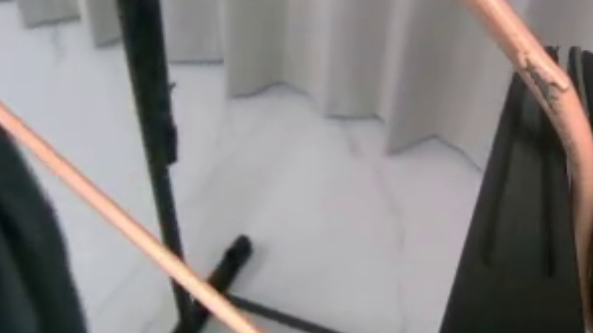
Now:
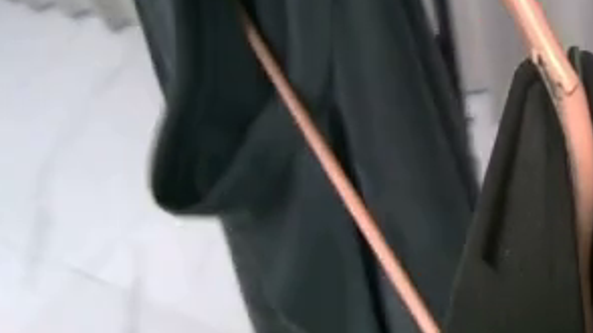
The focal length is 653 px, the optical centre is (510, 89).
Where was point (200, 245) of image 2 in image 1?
out of view
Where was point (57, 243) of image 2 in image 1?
out of view
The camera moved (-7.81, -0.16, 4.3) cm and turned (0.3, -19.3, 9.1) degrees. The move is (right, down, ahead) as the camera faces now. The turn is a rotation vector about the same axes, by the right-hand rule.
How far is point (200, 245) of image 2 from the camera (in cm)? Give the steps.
In image 1: out of view, so can't triangulate
Depth by eye ≈ 143.7 cm
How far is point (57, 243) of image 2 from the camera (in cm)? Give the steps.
In image 1: out of view, so can't triangulate
Depth by eye ≈ 148.1 cm
